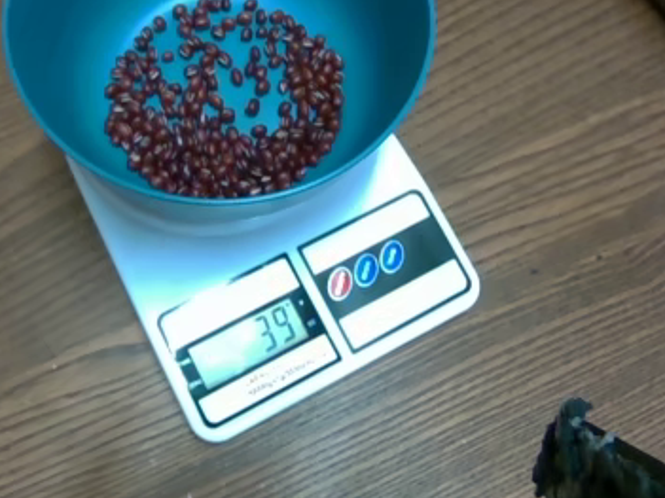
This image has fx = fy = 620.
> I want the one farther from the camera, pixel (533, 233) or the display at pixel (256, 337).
Pixel (533, 233).
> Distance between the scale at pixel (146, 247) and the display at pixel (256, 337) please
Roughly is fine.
3 inches.
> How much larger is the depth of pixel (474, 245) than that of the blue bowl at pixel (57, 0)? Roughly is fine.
3 inches.
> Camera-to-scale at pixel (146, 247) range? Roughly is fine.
11 inches.
